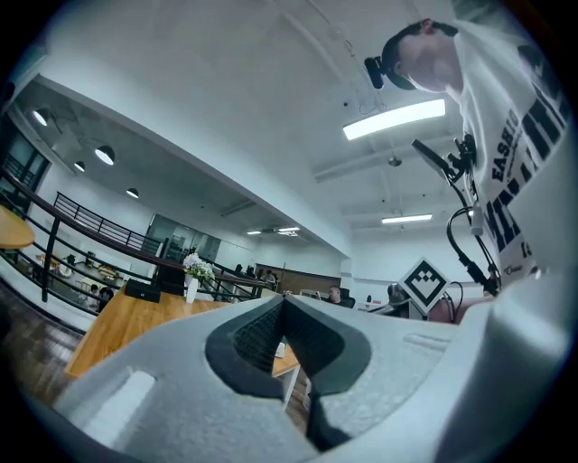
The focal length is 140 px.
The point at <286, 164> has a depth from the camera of 2.43 m.
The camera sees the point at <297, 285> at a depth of 5.50 m.
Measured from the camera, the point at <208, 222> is 5.95 m away.
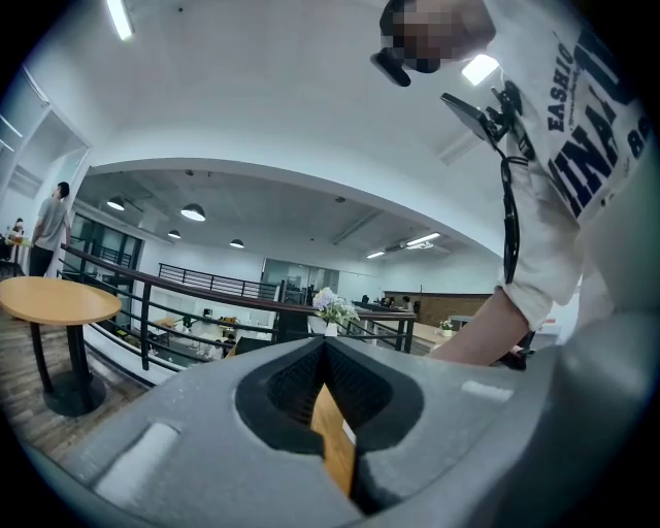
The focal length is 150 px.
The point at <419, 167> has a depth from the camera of 1.81 m.
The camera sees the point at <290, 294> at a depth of 6.34 m.
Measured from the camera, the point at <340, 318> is 0.82 m away.
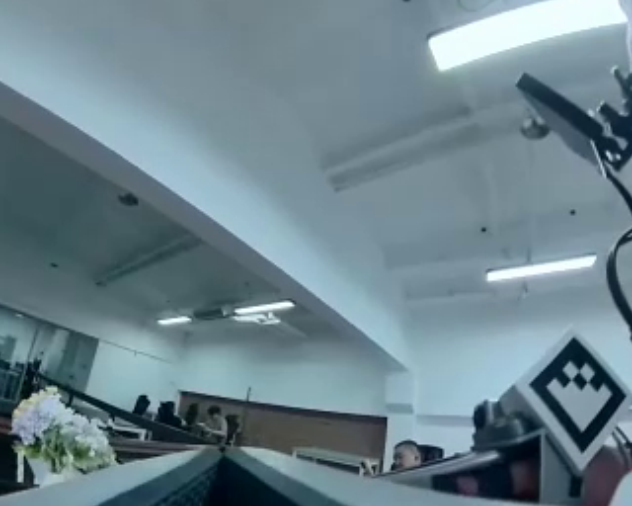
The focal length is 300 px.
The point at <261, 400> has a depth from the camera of 5.13 m.
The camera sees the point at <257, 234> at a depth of 1.86 m.
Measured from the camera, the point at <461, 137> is 2.59 m away.
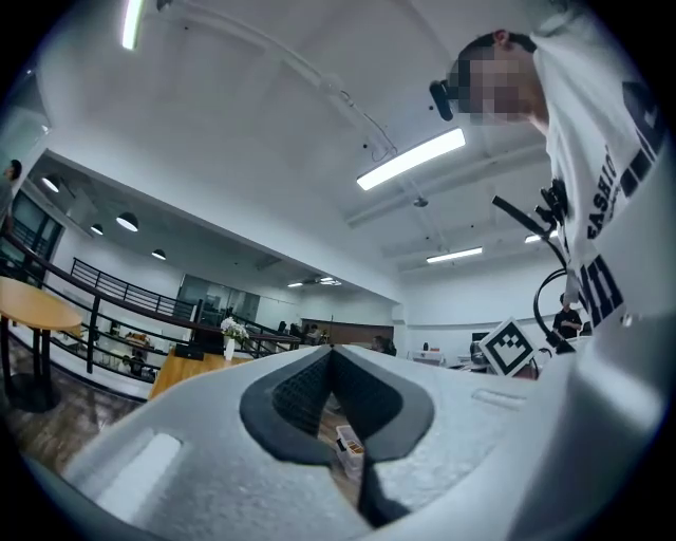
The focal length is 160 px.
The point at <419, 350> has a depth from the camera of 4.05 m.
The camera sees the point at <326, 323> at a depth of 6.59 m.
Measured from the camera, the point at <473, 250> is 2.62 m away.
